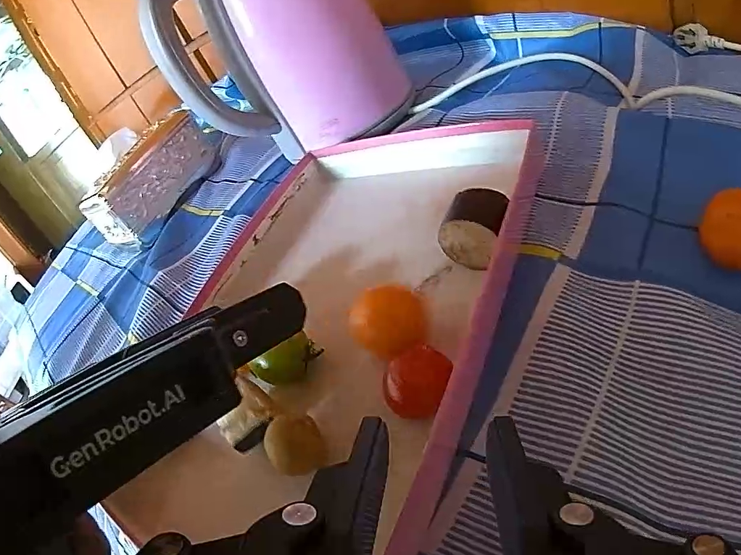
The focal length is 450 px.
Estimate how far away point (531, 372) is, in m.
0.18
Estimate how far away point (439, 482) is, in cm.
15.5
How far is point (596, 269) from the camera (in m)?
0.21
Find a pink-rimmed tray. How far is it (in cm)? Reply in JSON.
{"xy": [483, 305], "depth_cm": 17.8}
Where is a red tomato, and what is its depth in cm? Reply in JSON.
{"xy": [417, 382], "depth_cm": 17.4}
